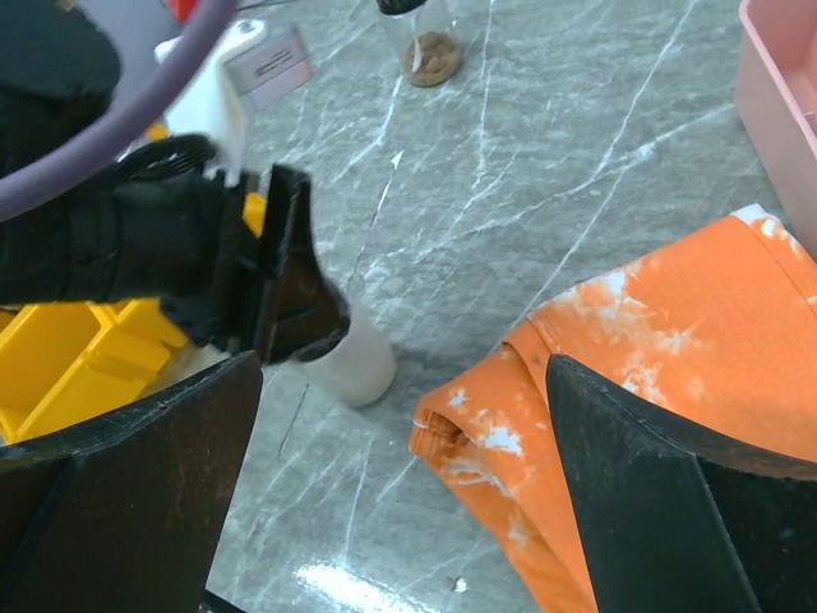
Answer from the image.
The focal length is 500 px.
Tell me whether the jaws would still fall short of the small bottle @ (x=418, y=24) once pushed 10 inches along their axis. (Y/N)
Y.
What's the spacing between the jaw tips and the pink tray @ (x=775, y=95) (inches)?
Distance is 13.0 inches.
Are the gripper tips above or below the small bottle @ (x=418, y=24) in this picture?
The gripper tips appear below the small bottle @ (x=418, y=24) in the picture.
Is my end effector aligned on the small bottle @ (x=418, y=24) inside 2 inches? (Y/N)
N.
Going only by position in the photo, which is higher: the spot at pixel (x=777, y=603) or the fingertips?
The fingertips are higher in the photo.
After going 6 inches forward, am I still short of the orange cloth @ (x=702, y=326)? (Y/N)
N.
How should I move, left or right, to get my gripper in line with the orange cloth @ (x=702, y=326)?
The orange cloth @ (x=702, y=326)? right.
